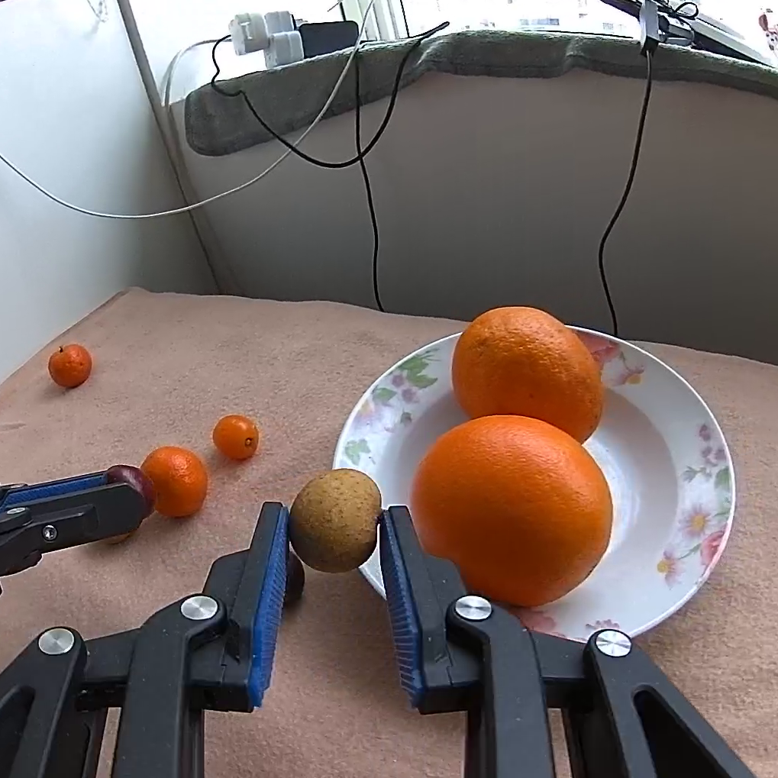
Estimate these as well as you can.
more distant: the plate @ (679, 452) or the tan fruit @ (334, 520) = plate
